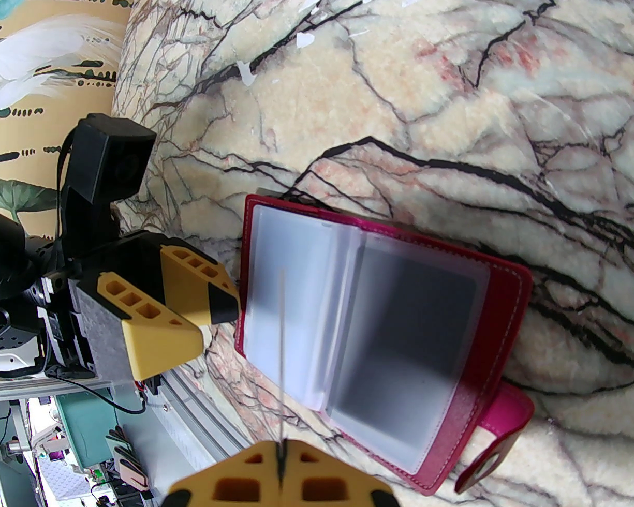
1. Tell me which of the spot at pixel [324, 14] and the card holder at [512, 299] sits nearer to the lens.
the card holder at [512, 299]
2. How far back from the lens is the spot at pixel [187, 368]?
0.305 metres
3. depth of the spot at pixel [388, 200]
0.140 metres
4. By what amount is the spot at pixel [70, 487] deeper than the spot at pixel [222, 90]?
2.073 metres
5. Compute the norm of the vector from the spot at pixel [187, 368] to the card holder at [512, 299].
0.295 metres
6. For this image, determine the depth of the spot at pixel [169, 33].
0.313 metres
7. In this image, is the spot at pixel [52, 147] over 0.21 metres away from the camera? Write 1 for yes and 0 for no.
1
